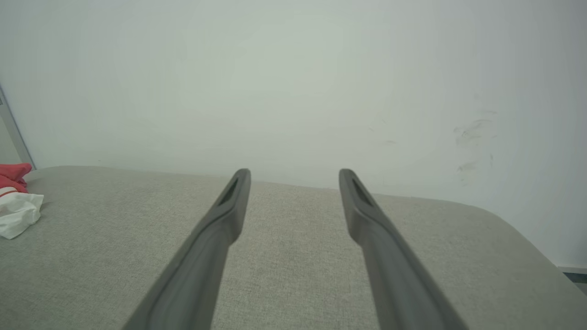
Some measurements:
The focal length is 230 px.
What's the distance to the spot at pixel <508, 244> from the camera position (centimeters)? 33.9 cm or so.
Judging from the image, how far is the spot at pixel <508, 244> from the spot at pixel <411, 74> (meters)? 0.381 m or so.
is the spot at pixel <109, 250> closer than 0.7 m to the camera yes
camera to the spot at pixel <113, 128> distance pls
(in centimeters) Around 67.8 cm.
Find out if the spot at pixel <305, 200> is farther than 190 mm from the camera yes
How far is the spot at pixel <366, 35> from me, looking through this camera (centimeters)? 49.5 cm or so.
